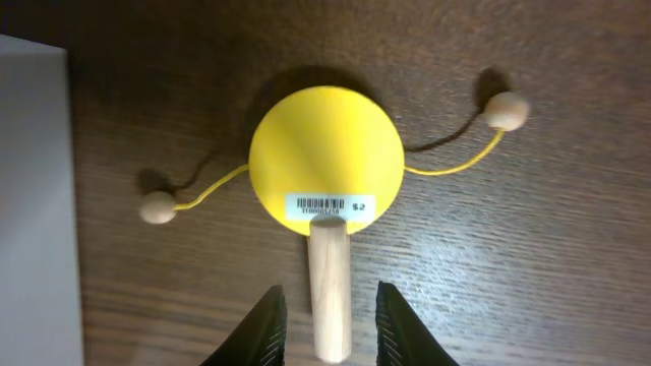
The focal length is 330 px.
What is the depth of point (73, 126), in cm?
11.4
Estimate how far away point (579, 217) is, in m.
0.13
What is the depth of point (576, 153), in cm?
11.7
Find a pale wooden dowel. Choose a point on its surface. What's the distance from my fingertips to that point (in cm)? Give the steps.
Where the fingertips would meet: at (321, 302), depth ≈ 9.5 cm
Pale wooden dowel: at (329, 243), depth ≈ 11.2 cm
Ahead = object depth − fingertip depth = 11.2 − 9.5 = 1.7 cm
Right of the fingertips ≈ 0.2 cm
Down from the fingertips ≈ -1.4 cm
Distance = √(ahead² + right² + down²) = √(1.7² + 0.2² + (-1.4)²) = 2.2 cm
